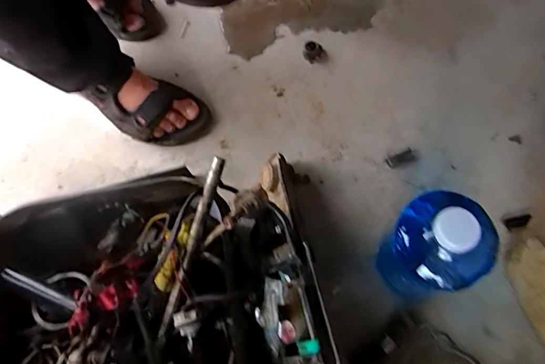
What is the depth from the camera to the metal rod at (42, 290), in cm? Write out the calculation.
Edge pixels: (0, 275), (76, 307)
Actual size across the line of sight: about 9.8 cm
Apparent size = sqrt((76 - 0)^2 + (307 - 275)^2) = 82 px
Focal length: about 420 px
Depth = focal length * actual size / apparent size = 420 * 9.8 / 82 = 50.2 cm
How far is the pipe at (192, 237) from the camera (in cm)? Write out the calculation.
Edge pixels: (220, 156), (162, 337)
Actual size across the line of sight: about 22.9 cm
Apparent size = sqrt((220 - 162)^2 + (337 - 156)^2) = 190 px
Depth = focal length * actual size / apparent size = 420 * 22.9 / 190 = 50.6 cm
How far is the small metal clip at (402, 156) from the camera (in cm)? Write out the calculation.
Edge pixels: (386, 164), (414, 153)
Actual size across the line of sight: about 4.9 cm
Apparent size = sqrt((414 - 386)^2 + (164 - 153)^2) = 30 px
Depth = focal length * actual size / apparent size = 420 * 4.9 / 30 = 68.6 cm
